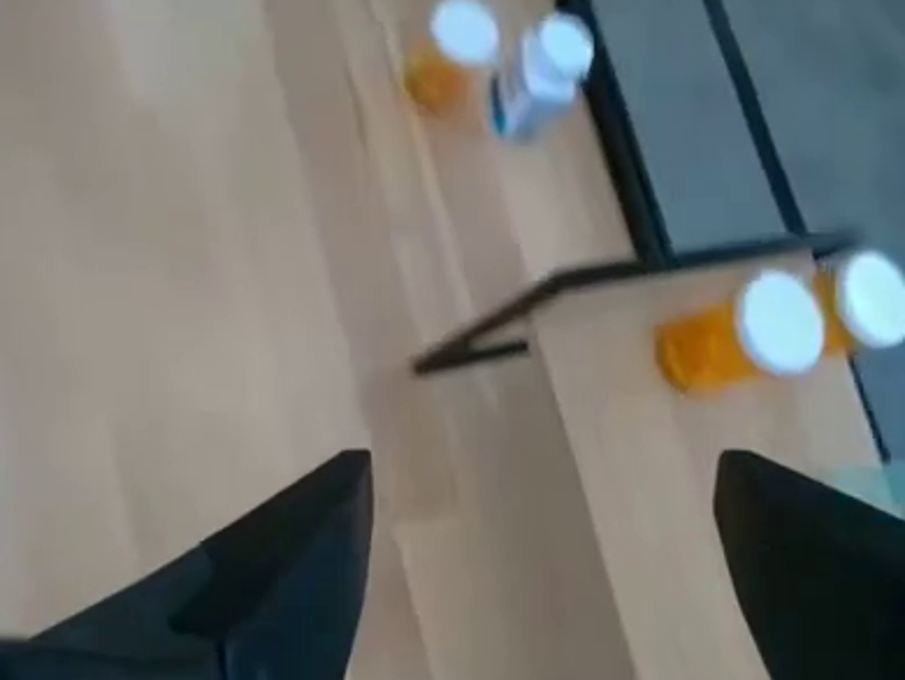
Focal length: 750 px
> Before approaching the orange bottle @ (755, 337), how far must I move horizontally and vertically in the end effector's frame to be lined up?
right: 11.2 cm, then down: 4.7 cm
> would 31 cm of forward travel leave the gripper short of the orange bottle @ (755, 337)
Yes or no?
no
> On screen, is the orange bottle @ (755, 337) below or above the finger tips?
above
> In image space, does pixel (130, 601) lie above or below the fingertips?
below
